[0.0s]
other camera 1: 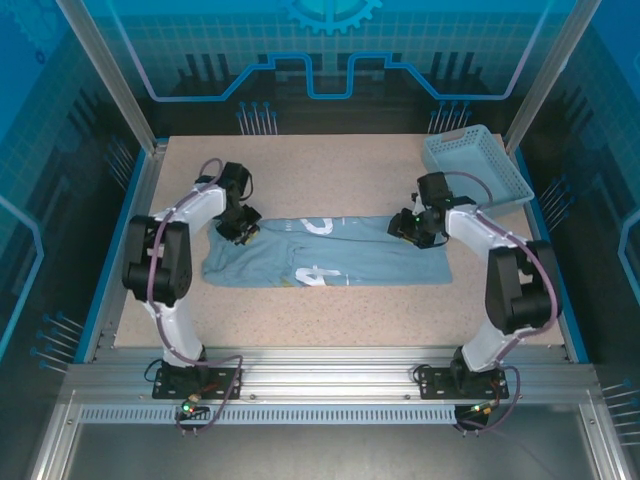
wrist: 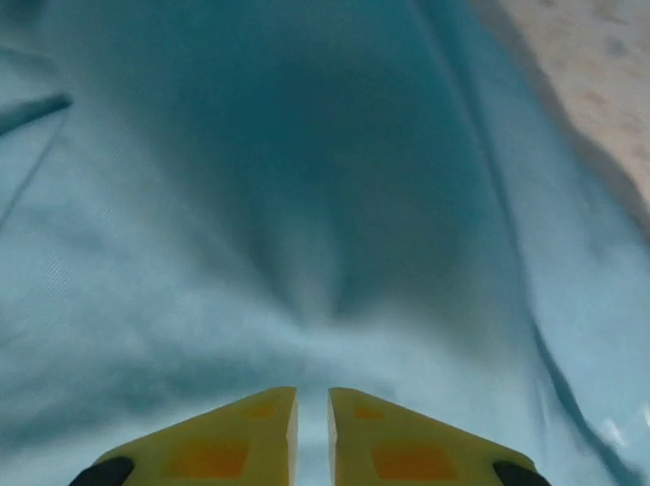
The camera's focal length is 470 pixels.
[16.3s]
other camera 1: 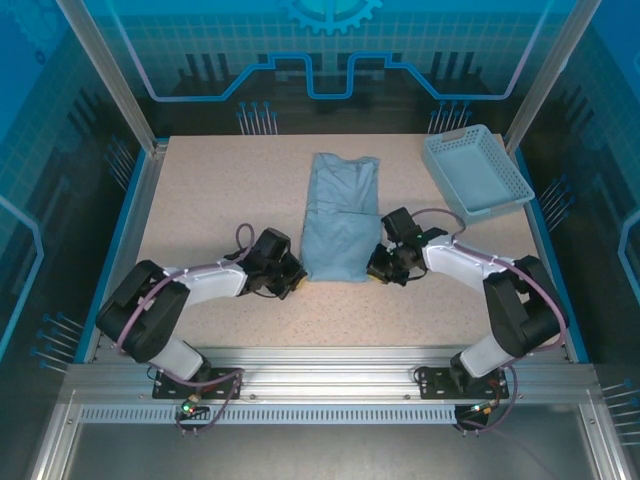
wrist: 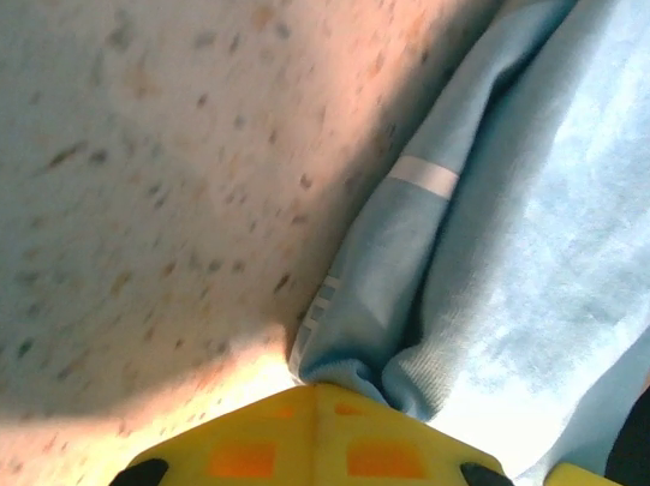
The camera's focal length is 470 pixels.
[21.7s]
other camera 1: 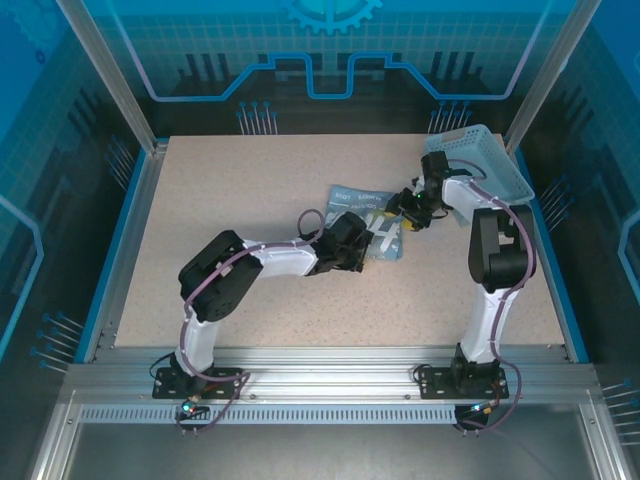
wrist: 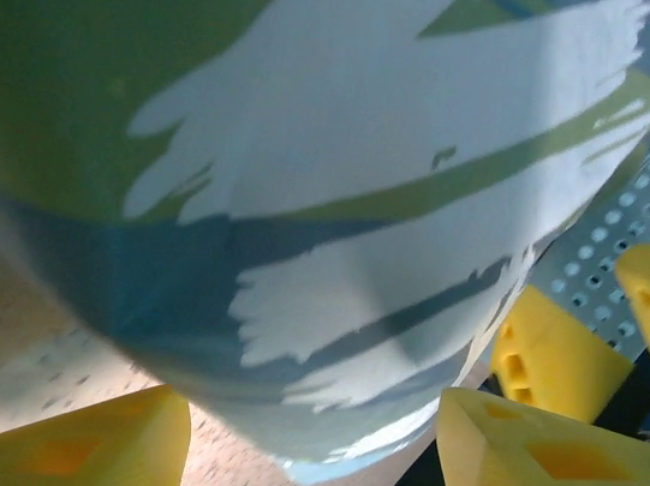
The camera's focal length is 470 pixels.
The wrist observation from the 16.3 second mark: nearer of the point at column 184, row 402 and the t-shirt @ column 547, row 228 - The point at column 184, row 402
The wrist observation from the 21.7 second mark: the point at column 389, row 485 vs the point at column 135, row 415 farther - The point at column 389, row 485
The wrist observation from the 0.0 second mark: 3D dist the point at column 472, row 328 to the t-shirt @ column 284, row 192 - 6.3 centimetres
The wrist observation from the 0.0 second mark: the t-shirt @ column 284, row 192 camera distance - 10.3 centimetres
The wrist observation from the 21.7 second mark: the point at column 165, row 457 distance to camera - 8.0 centimetres
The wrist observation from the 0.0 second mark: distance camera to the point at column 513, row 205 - 11.5 centimetres
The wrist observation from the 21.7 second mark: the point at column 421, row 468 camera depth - 54.3 centimetres
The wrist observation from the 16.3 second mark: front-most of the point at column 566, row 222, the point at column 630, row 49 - The point at column 630, row 49
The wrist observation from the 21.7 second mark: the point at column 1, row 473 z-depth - 5.9 centimetres
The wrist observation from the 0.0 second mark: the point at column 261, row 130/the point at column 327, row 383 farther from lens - The point at column 327, row 383
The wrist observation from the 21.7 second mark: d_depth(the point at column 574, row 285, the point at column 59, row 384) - 23.4 centimetres
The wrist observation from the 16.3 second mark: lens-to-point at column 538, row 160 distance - 9.3 centimetres
